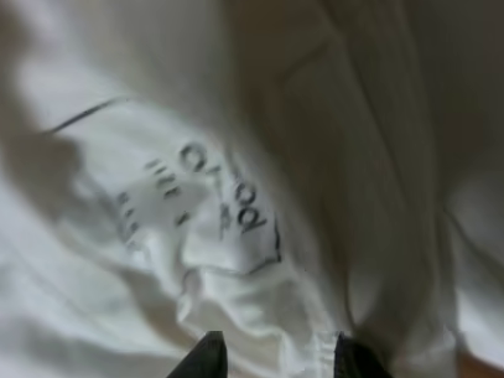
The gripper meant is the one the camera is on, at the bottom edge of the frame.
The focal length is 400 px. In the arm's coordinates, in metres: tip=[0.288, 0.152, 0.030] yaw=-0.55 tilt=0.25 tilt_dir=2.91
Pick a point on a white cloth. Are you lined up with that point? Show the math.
White cloth: pixel (167, 150)
Going straight down, the gripper lands at: (302, 290)
Offset right in the image ≈ -0.042 m
Offset up in the image ≈ 0.036 m
Image right, in the arm's axes = (cos(yaw), sin(yaw)) = (cos(-0.55), sin(-0.55)) = (0.853, -0.523)
Image up, in the arm's axes = (-sin(yaw), cos(yaw)) = (0.523, 0.853)
Move = offset right × image right + offset up × image up = -0.042 × (0.853, -0.523) + 0.036 × (0.523, 0.853) = (-0.017, 0.053) m
New position = tip + move = (0.288, 0.152) + (-0.017, 0.053) = (0.271, 0.205) m
Distance to move = √((-0.017)² + 0.053²) = 0.056 m
Lined up (within 0.02 m)? 0.056 ≥ 0.02, so no
